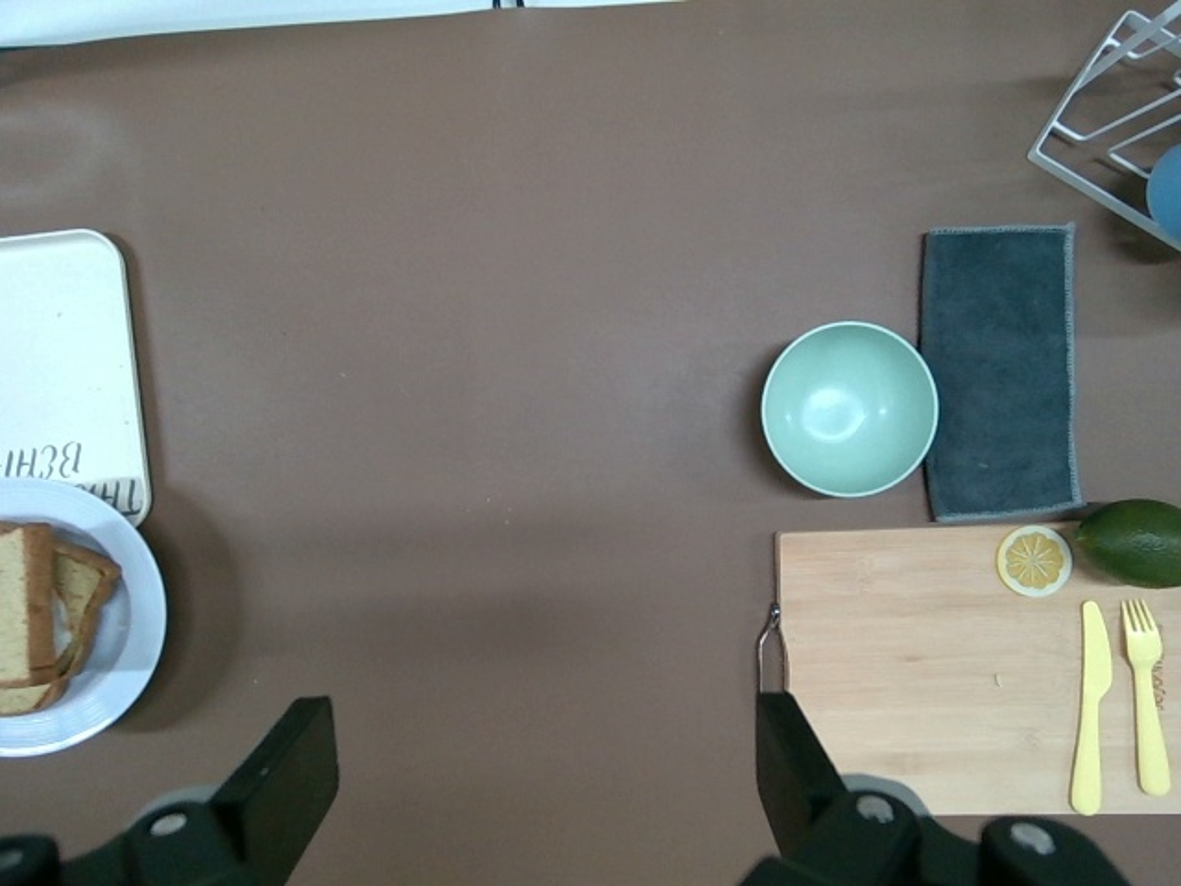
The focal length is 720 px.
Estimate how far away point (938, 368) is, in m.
0.584
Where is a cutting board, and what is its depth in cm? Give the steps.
Position in the image: (936, 678)
Edges: (978, 526), (978, 813)
Apparent span = 813 - 526 = 287 px
True span: about 23.3 cm
Distance = focal length * true span / apparent span = 720 * 23.3 / 287 = 58.5 cm
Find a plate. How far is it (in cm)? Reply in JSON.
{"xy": [130, 641], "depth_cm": 59.5}
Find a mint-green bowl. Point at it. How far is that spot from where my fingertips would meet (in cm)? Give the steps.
Where the fingertips would meet: pixel (547, 705), depth: about 16.4 cm
Mint-green bowl: pixel (851, 401), depth: about 57.9 cm
Ahead = object depth - fingertip depth = 57.9 - 16.4 = 41.5 cm
Right of the fingertips: about 21.9 cm
Down from the fingertips: about -9.6 cm
Straight-line distance = sqrt(ahead^2 + right^2 + down^2) = sqrt(41.5^2 + 21.9^2 + (-9.6)^2) = 47.9 cm
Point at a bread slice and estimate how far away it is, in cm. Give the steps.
Position in the image: (26, 545)
Edges: (28, 525), (28, 685)
Apparent span = 685 - 525 = 160 px
True span: about 12.4 cm
Distance = focal length * true span / apparent span = 720 * 12.4 / 160 = 55.8 cm
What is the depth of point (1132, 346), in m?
0.581
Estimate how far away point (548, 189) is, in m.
0.599
